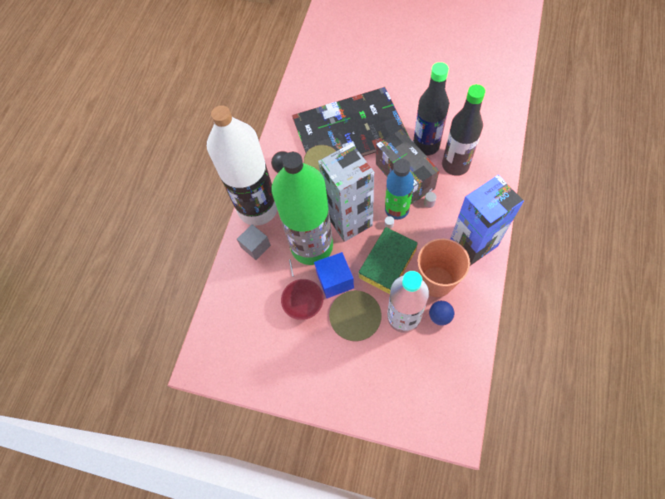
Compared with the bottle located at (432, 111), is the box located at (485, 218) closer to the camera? Yes.
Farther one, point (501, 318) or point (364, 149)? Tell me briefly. point (501, 318)
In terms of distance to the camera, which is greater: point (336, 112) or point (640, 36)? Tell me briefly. point (640, 36)
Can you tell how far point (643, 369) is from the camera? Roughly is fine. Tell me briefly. Its depth is about 156 cm.
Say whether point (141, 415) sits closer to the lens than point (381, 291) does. No.
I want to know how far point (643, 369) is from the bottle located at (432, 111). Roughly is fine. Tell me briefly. ~111 cm
